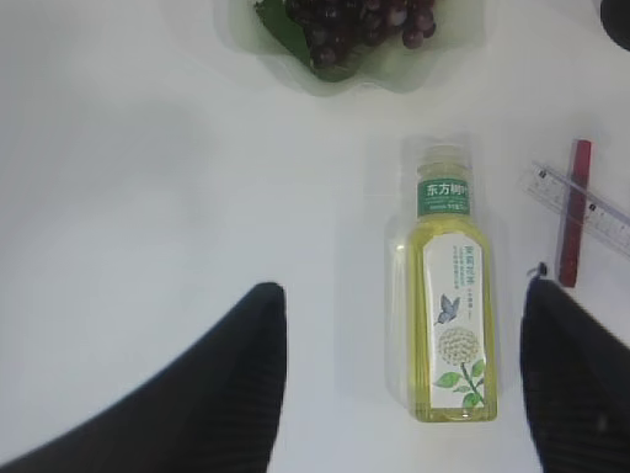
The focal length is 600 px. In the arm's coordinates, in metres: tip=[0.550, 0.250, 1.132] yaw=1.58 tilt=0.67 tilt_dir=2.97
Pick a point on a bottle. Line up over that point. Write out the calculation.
Bottle: at (454, 309)
Spot straight below the gripper: (331, 339)
Error right in the image ≈ 0.083 m
Error up in the image ≈ 0.019 m
Image right, in the arm's axes = (cos(yaw), sin(yaw)) = (cos(1.58), sin(1.58)) = (-0.009, 1.000)
Image up, in the arm's axes = (-sin(yaw), cos(yaw)) = (-1.000, -0.009)
Move = error right × image right + error up × image up = 0.083 × (-0.009, 1.000) + 0.019 × (-1.000, -0.009) = (-0.020, 0.083) m
Target = tip + move = (0.550, 0.250) + (-0.020, 0.083) = (0.530, 0.333) m
Length of the move = √((-0.020)² + 0.083²) = 0.085 m
Lined up before the move (within 0.02 m)? 0.085 ≥ 0.02, so no
